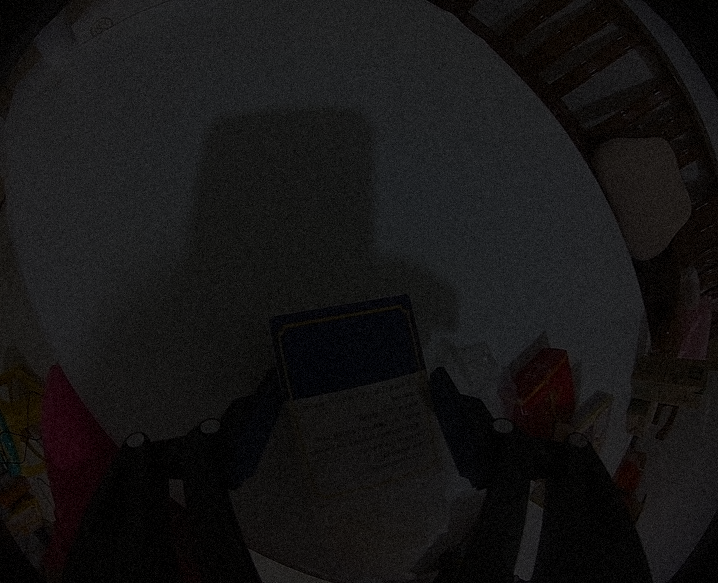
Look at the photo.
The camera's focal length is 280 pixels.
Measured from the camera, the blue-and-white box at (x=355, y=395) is one hundred three millimetres away.
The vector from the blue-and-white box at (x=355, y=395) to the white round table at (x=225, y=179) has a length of one hundred nineteen millimetres.
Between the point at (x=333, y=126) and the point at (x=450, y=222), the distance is eighty-seven millimetres.
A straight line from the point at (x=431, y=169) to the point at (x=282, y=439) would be one hundred seventy-one millimetres long.
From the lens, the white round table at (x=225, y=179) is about one hundred nineteen millimetres away.
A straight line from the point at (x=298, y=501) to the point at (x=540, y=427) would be one hundred fifty-seven millimetres long.
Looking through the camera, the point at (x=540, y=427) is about one hundred thirty-eight millimetres away.
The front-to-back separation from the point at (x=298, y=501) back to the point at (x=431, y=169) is twenty-four millimetres.
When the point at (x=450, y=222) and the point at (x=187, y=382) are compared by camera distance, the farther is the point at (x=450, y=222).
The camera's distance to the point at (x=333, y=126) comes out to one hundred thirty-three millimetres.
